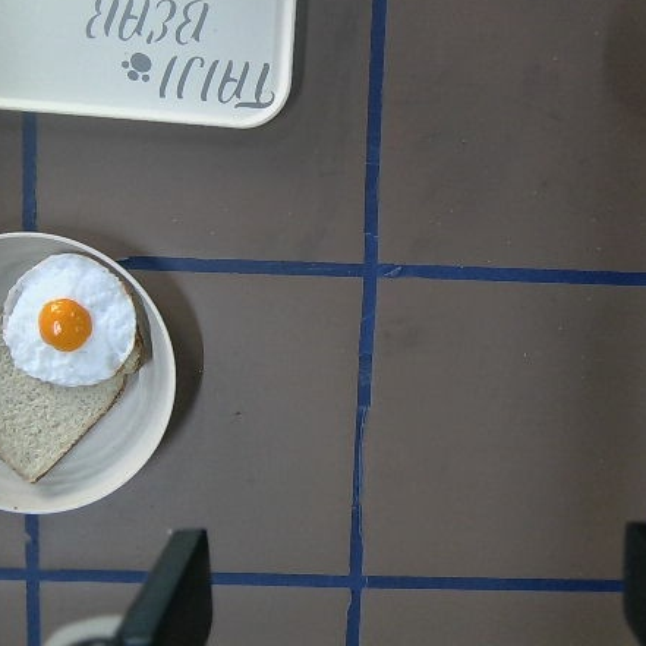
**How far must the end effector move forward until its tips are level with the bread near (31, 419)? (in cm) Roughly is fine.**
Estimated 32 centimetres.

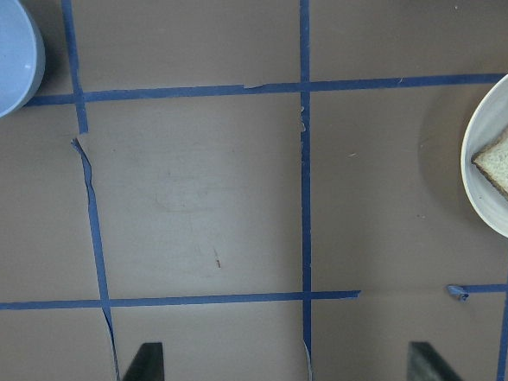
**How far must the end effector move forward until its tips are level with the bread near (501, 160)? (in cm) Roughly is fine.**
Estimated 27 centimetres.

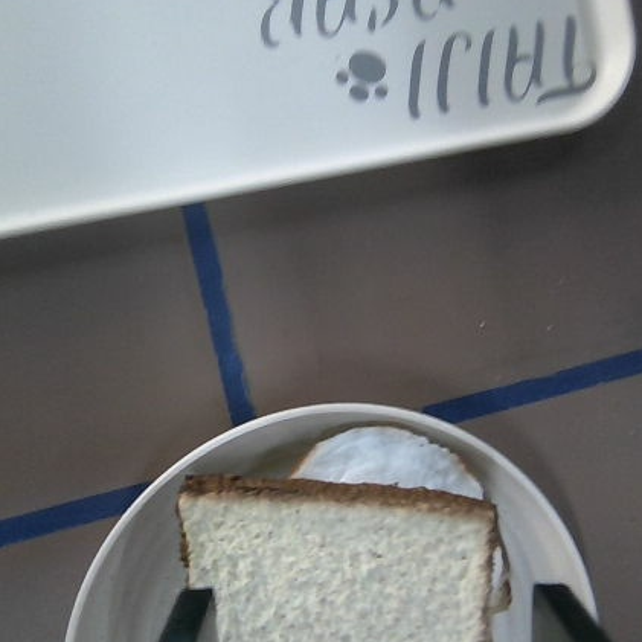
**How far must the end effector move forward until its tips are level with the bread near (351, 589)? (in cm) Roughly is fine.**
Estimated 8 centimetres.

